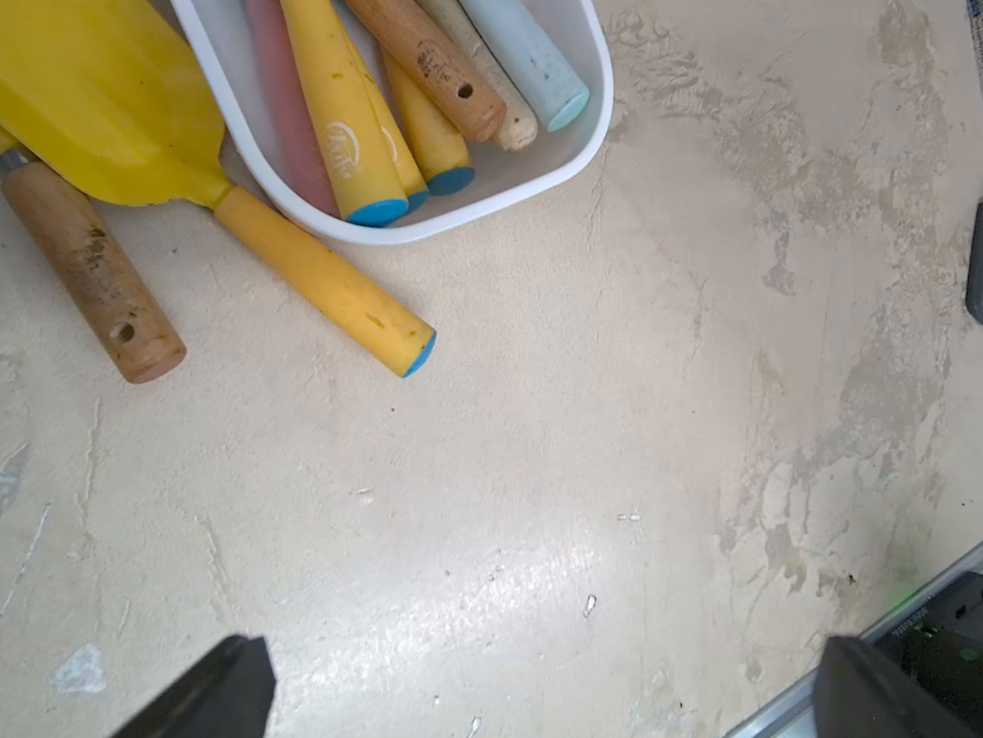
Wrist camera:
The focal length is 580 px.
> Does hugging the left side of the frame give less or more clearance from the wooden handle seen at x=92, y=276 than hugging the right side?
Less
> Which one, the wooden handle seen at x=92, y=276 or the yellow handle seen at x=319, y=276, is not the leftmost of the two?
The yellow handle
